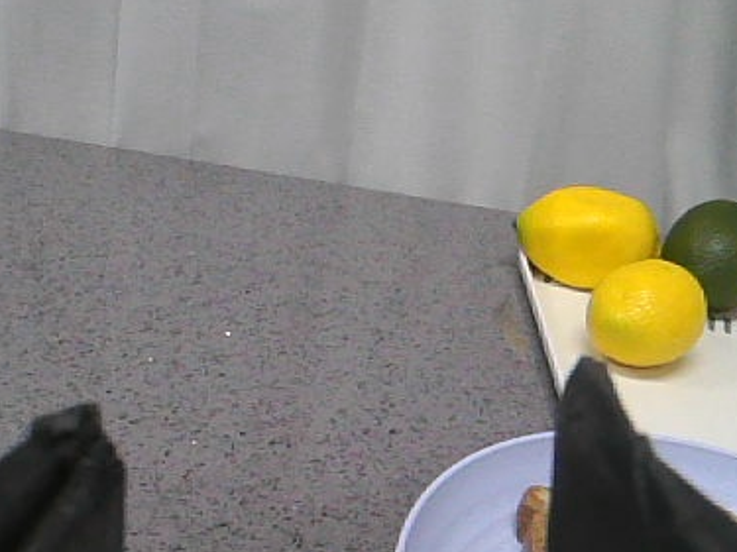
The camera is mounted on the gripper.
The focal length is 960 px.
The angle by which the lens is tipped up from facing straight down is 67°.
